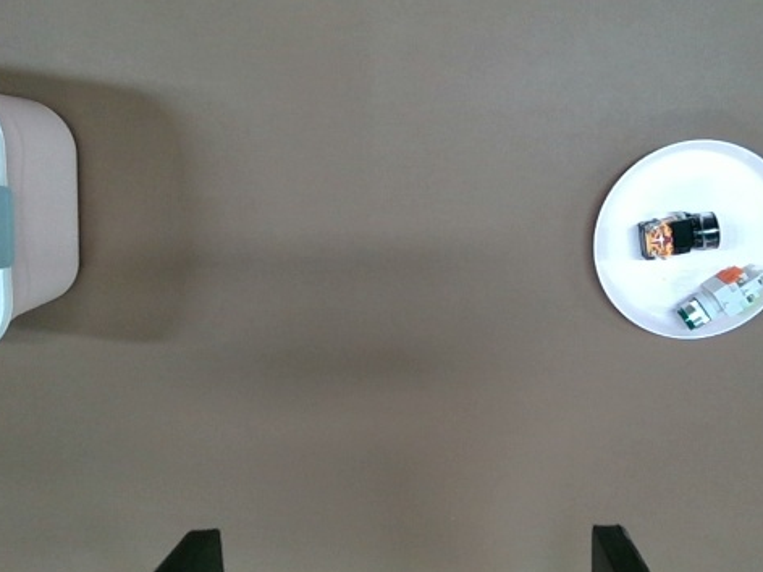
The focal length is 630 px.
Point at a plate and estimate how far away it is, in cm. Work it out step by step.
Pixel: (705, 175)
Opposite edges: (695, 141), (695, 338)
Size in the image = 338 - 141 = 197 px
Physical size: about 18.2 cm
Depth = focal length * physical size / size in the image = 630 * 18.2 / 197 = 58.2 cm
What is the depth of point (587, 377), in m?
0.631
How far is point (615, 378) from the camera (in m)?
0.629
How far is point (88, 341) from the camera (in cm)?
66.1
